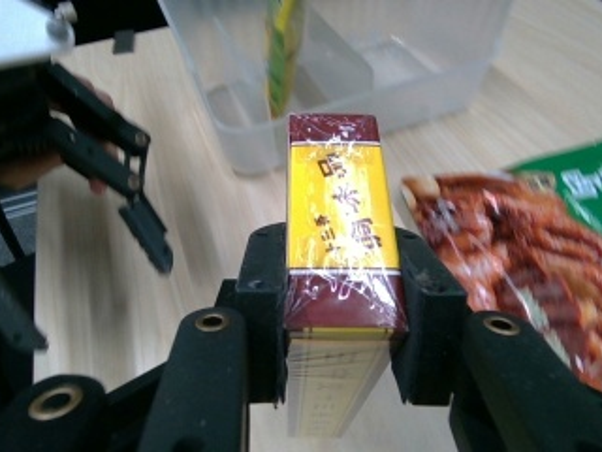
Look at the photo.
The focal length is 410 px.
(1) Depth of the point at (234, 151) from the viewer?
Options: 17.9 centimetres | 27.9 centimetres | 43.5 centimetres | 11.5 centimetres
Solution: 27.9 centimetres
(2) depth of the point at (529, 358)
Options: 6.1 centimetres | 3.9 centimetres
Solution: 6.1 centimetres
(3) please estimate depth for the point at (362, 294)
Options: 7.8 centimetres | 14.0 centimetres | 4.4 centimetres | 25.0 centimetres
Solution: 7.8 centimetres
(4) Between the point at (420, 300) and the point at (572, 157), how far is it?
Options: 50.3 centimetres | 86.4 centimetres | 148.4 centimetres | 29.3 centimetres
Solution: 29.3 centimetres
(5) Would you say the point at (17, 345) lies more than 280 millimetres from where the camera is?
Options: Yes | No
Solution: No
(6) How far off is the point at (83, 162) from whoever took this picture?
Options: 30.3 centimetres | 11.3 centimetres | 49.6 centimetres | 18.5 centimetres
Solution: 18.5 centimetres
